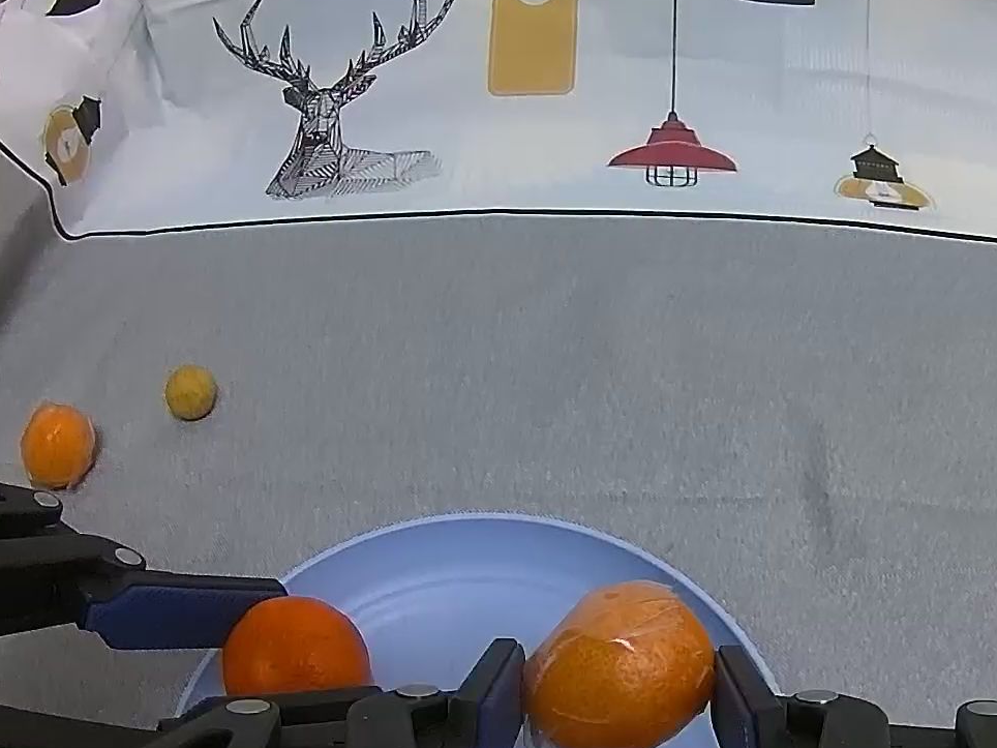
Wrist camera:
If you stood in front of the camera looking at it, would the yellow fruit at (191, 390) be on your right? yes
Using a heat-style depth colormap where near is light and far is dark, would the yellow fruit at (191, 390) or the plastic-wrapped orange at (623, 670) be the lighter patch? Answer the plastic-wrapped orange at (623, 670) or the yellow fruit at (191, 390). the plastic-wrapped orange
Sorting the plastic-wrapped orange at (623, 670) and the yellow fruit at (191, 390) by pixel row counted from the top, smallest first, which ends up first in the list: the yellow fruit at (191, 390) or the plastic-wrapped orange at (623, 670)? the yellow fruit
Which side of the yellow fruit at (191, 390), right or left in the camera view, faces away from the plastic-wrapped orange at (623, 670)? left
